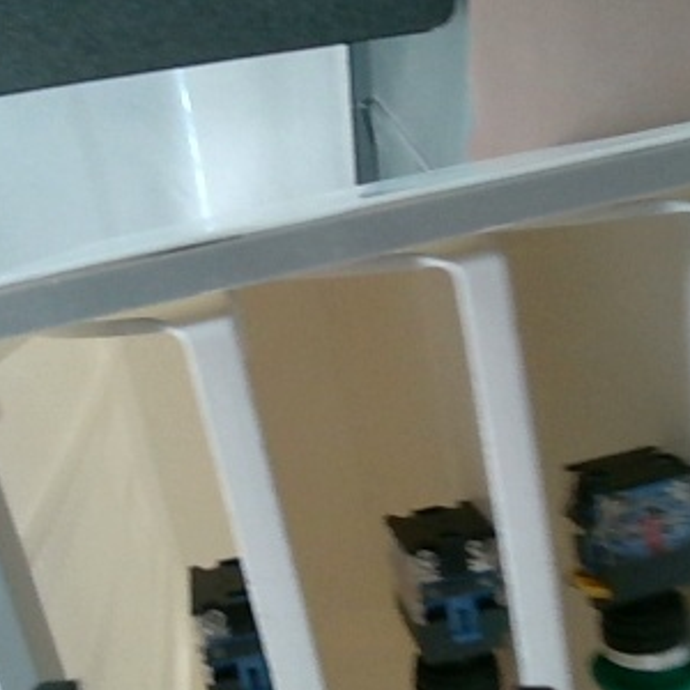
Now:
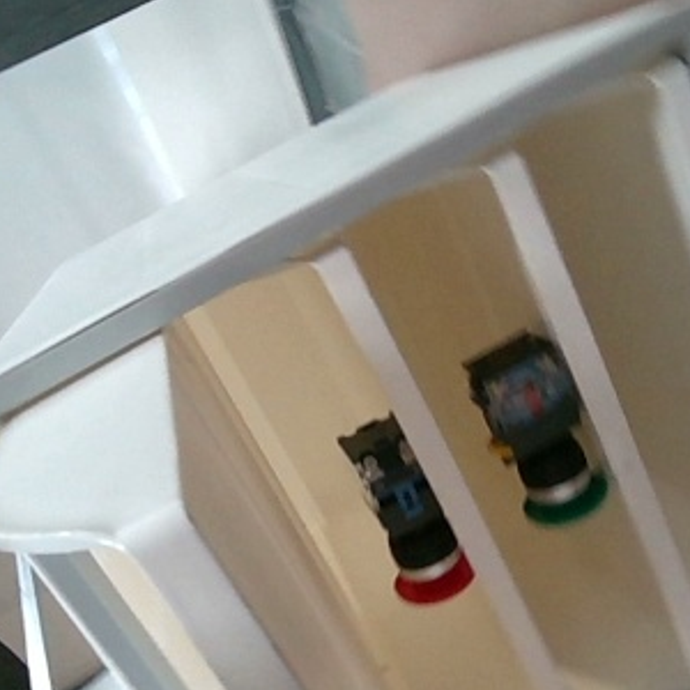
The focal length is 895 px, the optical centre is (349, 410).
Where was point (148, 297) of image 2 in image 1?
[226, 242]
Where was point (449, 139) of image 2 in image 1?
[679, 152]
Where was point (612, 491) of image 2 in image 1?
out of view
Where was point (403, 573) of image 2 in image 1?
out of view
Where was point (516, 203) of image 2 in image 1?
out of view
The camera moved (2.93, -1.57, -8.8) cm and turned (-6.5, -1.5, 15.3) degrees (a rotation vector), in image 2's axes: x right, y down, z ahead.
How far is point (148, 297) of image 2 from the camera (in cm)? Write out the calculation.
Same point in image 1: (226, 242)
Lens distortion: small
Corrected for the turn = (226, 242) rotated by (6.5, 1.5, -15.3) degrees = (192, 173)
Parallax in y = 173 - 297 = -124 px
Pixels from centre = 173 - 410 = -237 px
Depth = (focal length × move down - pixels from centre × move ahead) / parallax = (895 × (-1.57) - (-237) × (-8.8)) / (-124) = (-1405.15 - 2085.6) / (-124) = -3490.75 / (-124) = 28.2 cm
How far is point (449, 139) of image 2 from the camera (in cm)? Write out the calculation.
Same point in image 1: (679, 152)
Lens distortion: small
Corrected for the turn = (679, 152) rotated by (6.5, 1.5, -15.3) degrees = (623, -51)
Parallax in y = -51 - 139 = -190 px
Pixels from centre = -51 - 410 = -461 px
Depth = (focal length × move down - pixels from centre × move ahead) / parallax = (895 × (-1.57) - (-461) × (-8.8)) / (-190) = (-1405.15 - 4056.8) / (-190) = -5461.95 / (-190) = 28.7 cm
